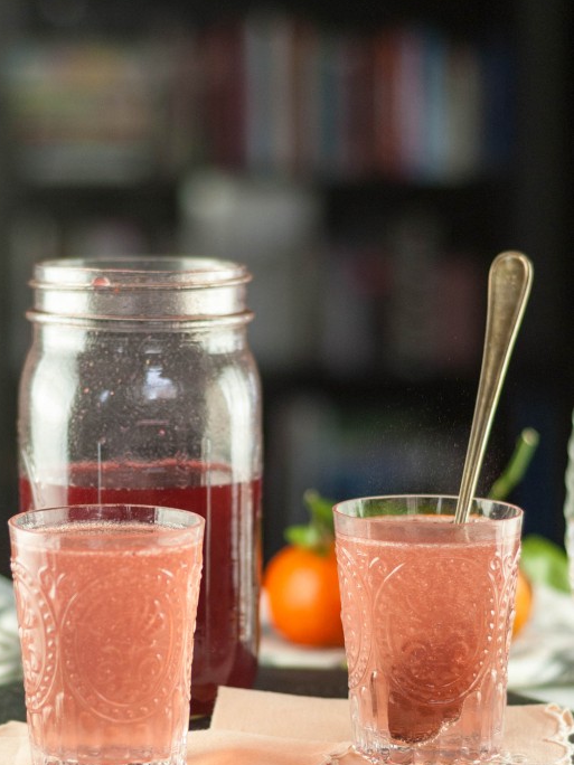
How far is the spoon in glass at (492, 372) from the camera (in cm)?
101.3
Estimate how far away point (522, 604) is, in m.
1.282
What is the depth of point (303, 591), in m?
1.275
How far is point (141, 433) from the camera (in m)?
1.083
